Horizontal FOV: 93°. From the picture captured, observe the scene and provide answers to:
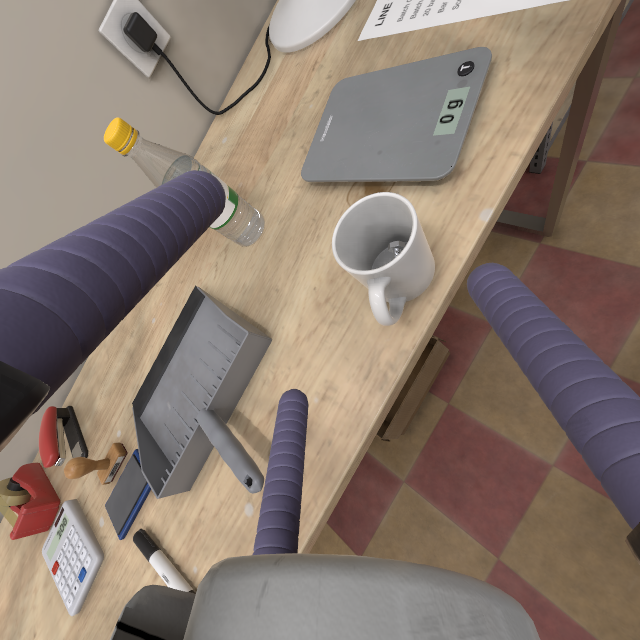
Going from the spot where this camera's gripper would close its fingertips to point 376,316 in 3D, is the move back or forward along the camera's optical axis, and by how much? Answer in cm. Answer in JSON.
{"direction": "forward", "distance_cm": 13.2}

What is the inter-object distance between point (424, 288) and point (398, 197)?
102 millimetres

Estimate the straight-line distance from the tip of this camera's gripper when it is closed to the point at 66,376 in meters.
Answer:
0.106

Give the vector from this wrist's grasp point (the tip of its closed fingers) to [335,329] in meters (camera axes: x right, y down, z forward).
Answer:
(0.015, 0.020, 0.233)

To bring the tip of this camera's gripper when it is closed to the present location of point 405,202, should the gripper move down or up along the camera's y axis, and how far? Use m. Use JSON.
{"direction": "up", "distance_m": 0.092}

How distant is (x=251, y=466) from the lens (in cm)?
32.0

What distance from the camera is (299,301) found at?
1.356 ft

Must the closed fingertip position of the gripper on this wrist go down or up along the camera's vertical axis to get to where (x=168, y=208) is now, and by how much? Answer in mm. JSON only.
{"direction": "up", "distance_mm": 19}

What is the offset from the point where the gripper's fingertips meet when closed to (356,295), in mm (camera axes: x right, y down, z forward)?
(40, -22, 231)

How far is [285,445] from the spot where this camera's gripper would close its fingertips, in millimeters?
70

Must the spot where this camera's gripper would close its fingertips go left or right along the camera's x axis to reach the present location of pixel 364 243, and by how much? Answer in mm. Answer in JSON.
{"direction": "right", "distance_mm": 44}

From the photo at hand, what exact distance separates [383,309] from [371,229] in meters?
0.104

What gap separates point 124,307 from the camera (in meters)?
0.055

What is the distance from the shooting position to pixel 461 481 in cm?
100.7

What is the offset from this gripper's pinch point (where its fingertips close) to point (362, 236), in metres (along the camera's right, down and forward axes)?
(0.041, -0.080, 0.183)

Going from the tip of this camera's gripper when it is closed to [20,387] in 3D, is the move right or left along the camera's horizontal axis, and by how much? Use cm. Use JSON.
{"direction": "left", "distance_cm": 3.9}

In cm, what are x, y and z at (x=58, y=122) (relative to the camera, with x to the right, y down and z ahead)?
(-43.0, -32.5, 50.0)

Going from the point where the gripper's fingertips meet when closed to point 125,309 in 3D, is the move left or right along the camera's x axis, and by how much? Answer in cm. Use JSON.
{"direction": "left", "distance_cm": 4.1}

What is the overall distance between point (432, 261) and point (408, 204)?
78mm

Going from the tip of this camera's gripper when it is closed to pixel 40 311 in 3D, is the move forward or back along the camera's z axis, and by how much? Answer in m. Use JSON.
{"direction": "back", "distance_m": 0.100}
